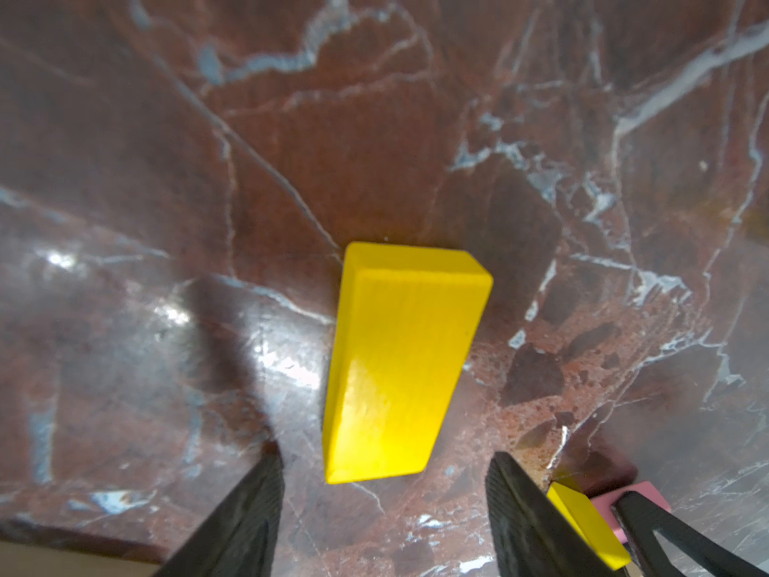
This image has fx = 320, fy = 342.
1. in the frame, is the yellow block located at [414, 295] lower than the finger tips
no
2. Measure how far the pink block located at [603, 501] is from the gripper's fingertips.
approximately 13.9 cm
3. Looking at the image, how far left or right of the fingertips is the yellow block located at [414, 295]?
0.5 cm right
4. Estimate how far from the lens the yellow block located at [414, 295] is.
approximately 6.3 cm
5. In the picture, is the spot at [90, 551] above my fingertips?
no
